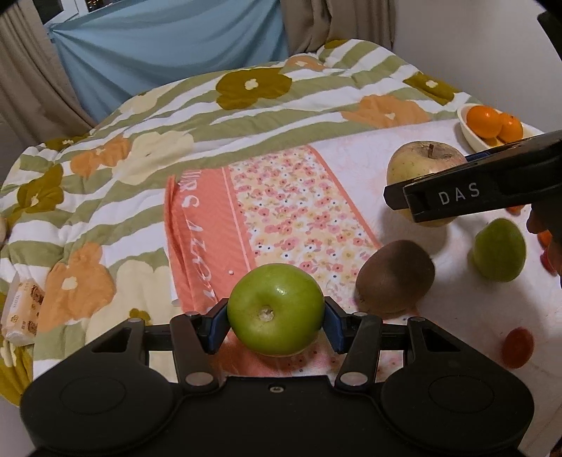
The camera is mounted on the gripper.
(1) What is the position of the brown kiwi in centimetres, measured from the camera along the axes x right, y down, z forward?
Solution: 8.1, 2.3, 16.7
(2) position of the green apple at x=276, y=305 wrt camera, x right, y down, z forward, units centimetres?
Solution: 0.0, 2.8, 12.1
